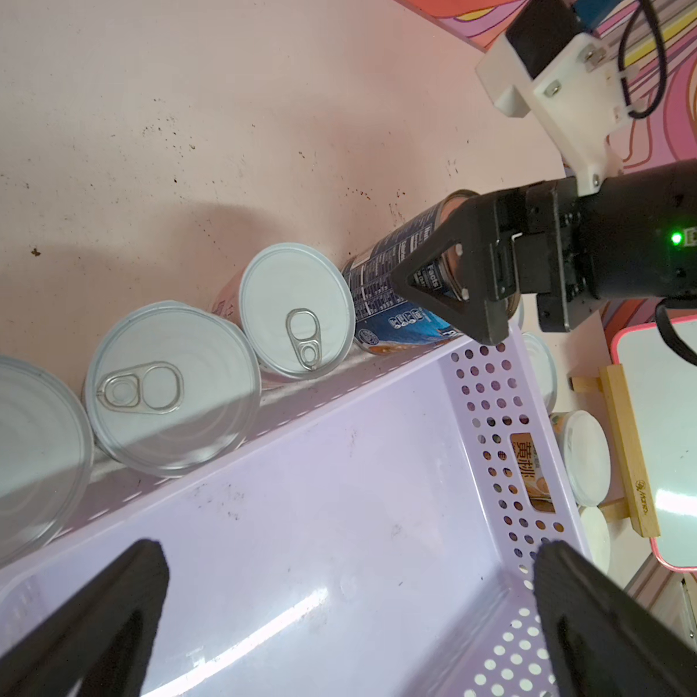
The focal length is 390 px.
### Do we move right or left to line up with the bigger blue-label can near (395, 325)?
right

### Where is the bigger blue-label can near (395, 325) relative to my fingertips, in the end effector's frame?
3.3 centimetres right / 2.4 centimetres down / 18.2 centimetres forward

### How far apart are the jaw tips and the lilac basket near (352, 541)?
20.7 centimetres

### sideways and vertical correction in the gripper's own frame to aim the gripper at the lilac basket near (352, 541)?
0.3 centimetres right / 16.1 centimetres down

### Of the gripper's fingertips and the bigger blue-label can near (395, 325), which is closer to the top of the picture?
the bigger blue-label can near (395, 325)

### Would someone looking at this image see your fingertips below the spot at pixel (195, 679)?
no

